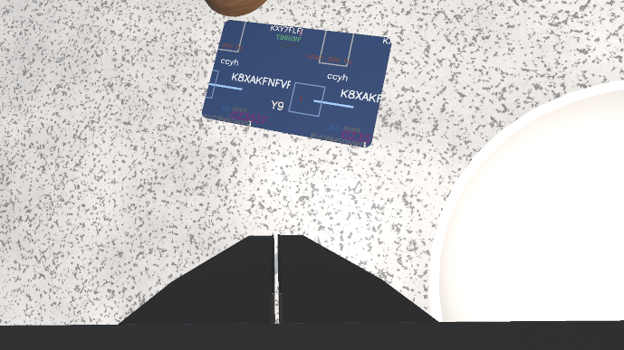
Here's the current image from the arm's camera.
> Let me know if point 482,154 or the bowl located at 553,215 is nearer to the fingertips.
point 482,154
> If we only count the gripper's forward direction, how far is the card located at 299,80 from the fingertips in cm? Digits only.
9.9
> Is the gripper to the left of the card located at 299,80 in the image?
Yep.
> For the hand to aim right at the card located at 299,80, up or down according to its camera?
up
